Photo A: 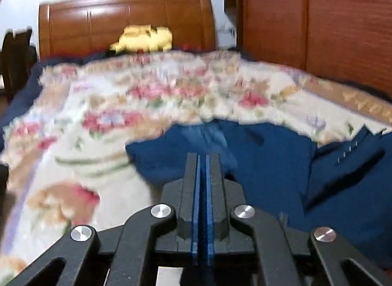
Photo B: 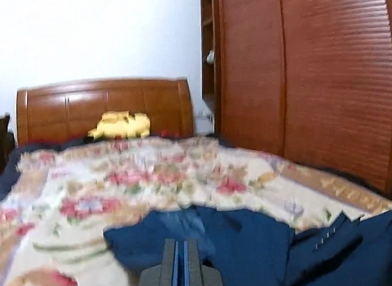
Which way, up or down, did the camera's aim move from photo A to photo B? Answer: Up.
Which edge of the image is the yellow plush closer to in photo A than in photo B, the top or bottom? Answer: Top.
